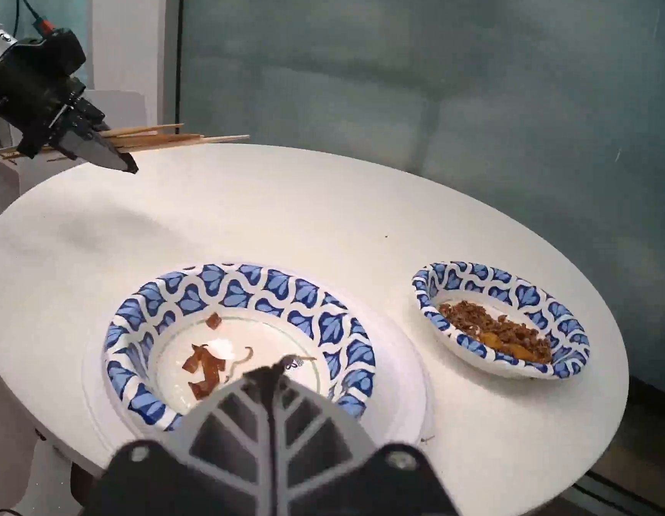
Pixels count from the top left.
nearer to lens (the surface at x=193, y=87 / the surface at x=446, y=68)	The surface at x=446, y=68.
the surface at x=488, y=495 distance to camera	241 millimetres.
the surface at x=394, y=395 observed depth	282 millimetres.
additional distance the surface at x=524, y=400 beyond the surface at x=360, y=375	94 millimetres.
